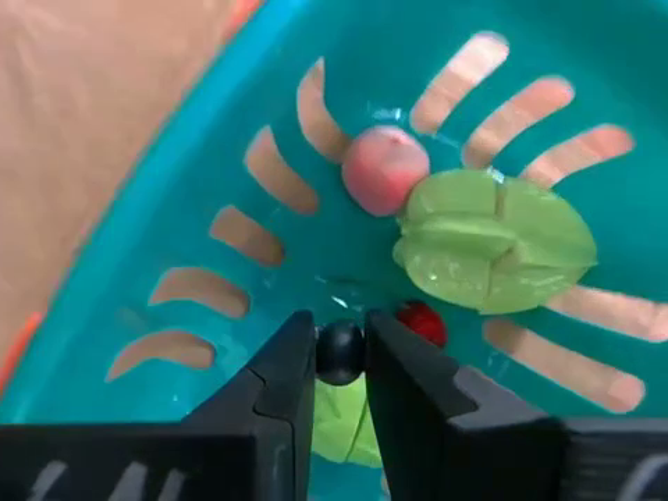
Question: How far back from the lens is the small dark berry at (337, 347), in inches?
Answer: approximately 4.0 inches

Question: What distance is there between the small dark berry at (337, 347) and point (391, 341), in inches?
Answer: approximately 0.7 inches

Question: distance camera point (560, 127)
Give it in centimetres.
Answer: approximately 17.3 centimetres

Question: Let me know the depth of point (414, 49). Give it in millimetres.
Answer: approximately 159 millimetres

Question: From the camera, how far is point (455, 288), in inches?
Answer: approximately 6.5 inches

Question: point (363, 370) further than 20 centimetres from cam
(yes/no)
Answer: no

